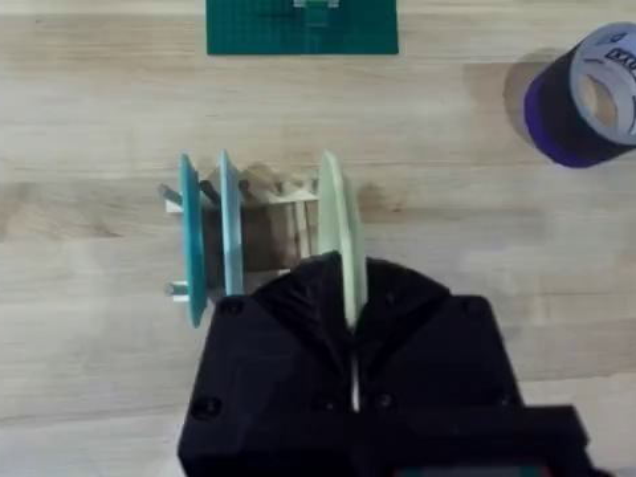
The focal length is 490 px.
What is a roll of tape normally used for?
Sticking or sealing things together
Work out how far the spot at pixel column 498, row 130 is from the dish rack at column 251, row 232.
0.230 m
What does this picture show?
It shows a black gripper holding a pale green disc beside a small rack with two blue-toned discs on a wooden surface.
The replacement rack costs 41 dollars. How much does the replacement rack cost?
The replacement rack costs 41 dollars.
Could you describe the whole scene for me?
A black gripper reaches in from the bottom of the view and holds a pale green plate-like disc edge-on, above a light wooden surface. Next to it, a teal disc and a light blue one stand upright in a small rack. A roll of tape sits at the upper right, and part of a green baseplate shows at the top.
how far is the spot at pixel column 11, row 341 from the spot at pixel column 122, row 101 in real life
0.203 m
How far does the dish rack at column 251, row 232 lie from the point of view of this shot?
0.394 m
